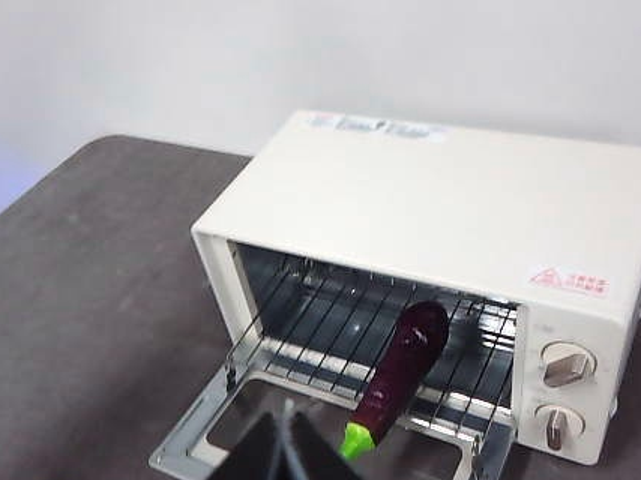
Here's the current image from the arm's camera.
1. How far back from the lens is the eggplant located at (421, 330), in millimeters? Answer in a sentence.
The estimated depth of the eggplant located at (421, 330) from the camera is 579 mm.
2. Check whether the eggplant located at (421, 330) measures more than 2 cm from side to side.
yes
